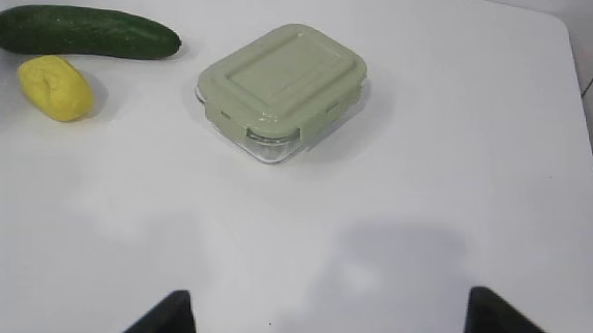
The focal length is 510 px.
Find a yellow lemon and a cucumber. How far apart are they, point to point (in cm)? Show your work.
Yellow lemon: pixel (52, 83), depth ≈ 42.2 cm
Cucumber: pixel (33, 29), depth ≈ 47.1 cm
Offset across the image ≈ 7.7 cm
Depth offset = 47.1 − 42.2 = 4.9 cm
Distance = √(offset across the image² + depth offset²) = √(7.7² + 4.9²) = 9.1 cm
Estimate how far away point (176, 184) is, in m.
0.42
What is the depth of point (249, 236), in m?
0.40
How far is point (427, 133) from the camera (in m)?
0.50
